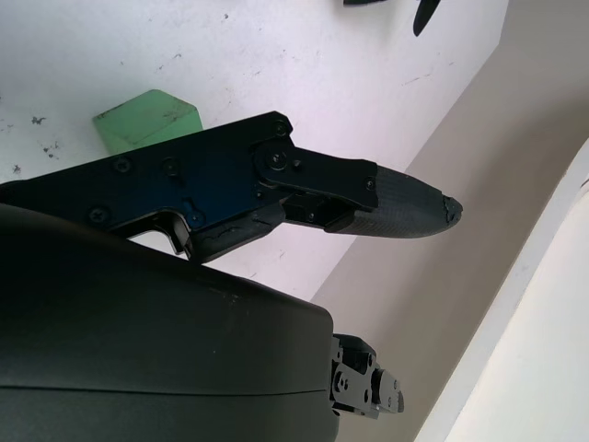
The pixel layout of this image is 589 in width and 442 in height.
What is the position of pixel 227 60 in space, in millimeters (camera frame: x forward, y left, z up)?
(286, 59, 128)

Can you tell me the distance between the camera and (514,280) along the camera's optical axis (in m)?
0.703

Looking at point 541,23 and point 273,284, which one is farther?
point 541,23

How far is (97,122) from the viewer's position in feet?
0.740

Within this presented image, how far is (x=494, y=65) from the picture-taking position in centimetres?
91.6

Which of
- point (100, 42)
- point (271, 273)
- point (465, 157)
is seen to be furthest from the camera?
point (465, 157)

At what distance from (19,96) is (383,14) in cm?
39.0

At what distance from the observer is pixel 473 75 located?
86.5 centimetres

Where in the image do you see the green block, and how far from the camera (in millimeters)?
[146, 119], 220 millimeters

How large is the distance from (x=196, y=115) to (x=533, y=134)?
99.0 cm

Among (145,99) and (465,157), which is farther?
(465,157)

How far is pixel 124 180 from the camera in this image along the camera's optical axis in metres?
0.076

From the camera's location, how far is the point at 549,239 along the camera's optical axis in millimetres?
721

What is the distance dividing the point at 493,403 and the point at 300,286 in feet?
1.544

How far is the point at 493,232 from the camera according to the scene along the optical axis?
893mm

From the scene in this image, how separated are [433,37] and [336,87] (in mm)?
265

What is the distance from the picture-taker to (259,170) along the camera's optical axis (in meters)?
0.089

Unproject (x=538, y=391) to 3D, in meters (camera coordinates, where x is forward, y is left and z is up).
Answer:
(0.716, -0.473, -0.339)
